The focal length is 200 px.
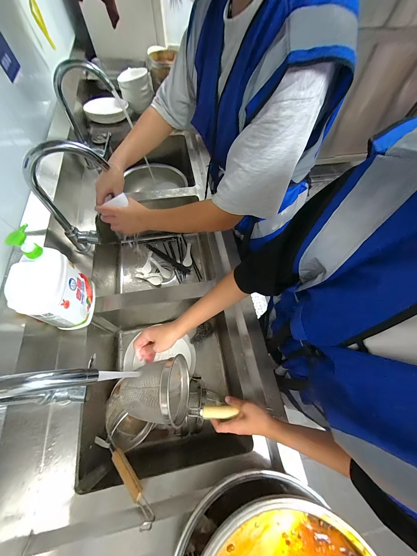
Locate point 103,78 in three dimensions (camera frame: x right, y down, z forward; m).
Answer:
(-0.333, -0.632, 0.646)

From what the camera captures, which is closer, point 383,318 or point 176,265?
point 383,318

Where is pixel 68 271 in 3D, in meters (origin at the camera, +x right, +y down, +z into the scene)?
(-0.332, -0.015, 0.483)

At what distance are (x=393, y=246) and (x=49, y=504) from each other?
727mm

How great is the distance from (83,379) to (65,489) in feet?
1.167

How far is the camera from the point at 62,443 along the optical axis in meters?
0.462

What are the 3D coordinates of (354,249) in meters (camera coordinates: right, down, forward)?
(0.155, -0.030, 0.217)

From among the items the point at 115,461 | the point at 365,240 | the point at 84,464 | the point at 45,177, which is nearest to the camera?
the point at 365,240

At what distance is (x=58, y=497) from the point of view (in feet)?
1.373

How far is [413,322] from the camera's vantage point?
0.188m

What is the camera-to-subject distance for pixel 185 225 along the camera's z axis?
1.609ft

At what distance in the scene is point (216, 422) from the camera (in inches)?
17.69

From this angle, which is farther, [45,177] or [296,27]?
[45,177]

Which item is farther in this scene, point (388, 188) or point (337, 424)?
point (337, 424)

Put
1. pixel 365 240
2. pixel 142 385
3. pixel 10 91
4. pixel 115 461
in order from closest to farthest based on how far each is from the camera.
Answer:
pixel 365 240 → pixel 142 385 → pixel 115 461 → pixel 10 91

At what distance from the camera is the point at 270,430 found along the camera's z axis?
1.322 feet

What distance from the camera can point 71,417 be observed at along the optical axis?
485 millimetres

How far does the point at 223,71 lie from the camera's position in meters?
0.390

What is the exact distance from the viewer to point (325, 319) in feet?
0.911

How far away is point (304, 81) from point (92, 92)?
126.5 cm

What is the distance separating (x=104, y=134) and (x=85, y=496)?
1.257 meters

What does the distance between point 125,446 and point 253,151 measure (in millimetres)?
808

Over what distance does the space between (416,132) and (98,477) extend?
0.834m
